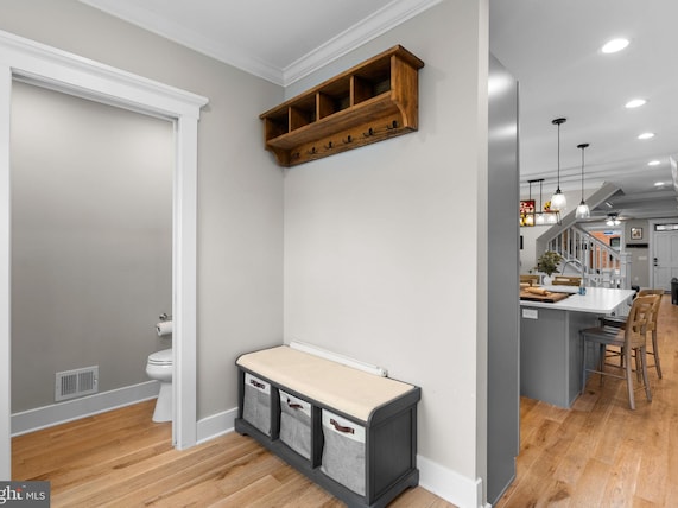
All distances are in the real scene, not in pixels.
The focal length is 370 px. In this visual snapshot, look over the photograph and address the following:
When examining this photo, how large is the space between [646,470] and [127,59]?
12.5 feet

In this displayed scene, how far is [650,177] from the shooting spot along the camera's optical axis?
6231mm

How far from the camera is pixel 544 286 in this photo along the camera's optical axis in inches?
179

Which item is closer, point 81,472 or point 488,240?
point 488,240

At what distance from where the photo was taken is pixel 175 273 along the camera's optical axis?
91.9 inches

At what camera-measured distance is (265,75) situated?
8.83 feet

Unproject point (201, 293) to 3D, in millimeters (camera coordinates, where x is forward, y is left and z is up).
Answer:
(2398, 889, -258)

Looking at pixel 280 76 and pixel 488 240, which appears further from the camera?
pixel 280 76

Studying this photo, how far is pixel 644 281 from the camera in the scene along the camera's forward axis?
11915mm

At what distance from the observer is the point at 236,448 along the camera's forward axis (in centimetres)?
234

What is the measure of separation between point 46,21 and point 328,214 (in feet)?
5.76

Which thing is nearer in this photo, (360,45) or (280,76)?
(360,45)

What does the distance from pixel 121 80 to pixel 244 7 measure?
0.79 m

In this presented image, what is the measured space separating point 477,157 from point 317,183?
118 centimetres

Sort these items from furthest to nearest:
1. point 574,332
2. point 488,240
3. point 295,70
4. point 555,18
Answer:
point 574,332 → point 295,70 → point 555,18 → point 488,240

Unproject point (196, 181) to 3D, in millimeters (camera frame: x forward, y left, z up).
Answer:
(2353, 902, 463)

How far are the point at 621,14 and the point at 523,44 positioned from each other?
0.52m

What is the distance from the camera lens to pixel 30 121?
2.67 m

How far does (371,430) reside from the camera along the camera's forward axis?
5.51 feet

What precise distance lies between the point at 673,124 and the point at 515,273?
340cm

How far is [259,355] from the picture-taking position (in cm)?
253

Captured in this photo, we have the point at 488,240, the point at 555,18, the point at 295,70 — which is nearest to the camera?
the point at 488,240

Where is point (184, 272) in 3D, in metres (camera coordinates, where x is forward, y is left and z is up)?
(2.31, 0.96, -0.11)
